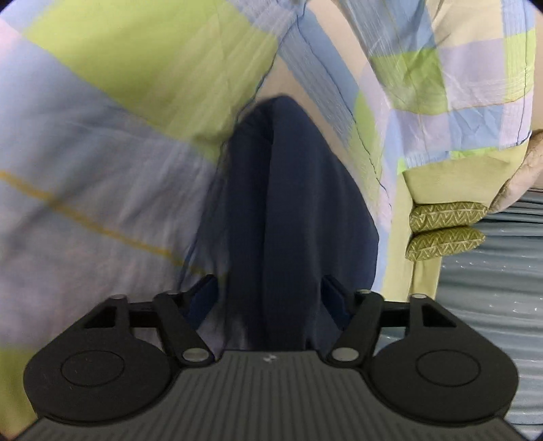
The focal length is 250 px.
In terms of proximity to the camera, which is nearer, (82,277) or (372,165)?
(82,277)

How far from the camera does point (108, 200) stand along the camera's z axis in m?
0.11

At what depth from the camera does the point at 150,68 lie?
11.5 cm

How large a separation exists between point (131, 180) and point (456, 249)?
1.21m

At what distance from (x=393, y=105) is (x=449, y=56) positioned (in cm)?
20.8

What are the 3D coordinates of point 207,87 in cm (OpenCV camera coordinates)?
(-4.6, -9.3, 15.0)

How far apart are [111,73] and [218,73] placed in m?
0.08

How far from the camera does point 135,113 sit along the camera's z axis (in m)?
0.11

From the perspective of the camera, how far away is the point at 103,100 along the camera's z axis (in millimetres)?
98

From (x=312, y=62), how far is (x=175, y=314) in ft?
0.95

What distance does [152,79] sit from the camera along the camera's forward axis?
118 mm

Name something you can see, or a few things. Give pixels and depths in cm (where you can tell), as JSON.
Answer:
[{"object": "dark navy cloth garment", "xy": [291, 217]}, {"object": "checked bedsheet", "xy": [118, 101], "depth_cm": 10.5}]

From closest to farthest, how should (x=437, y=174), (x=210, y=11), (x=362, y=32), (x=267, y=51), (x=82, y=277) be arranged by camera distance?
(x=82, y=277) → (x=210, y=11) → (x=267, y=51) → (x=362, y=32) → (x=437, y=174)

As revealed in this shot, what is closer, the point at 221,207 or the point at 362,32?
the point at 221,207

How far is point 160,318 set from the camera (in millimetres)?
78

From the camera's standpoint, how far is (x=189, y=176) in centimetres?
14.8

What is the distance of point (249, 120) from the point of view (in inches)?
6.72

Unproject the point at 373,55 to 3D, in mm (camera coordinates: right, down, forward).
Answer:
(199, -348, 406)
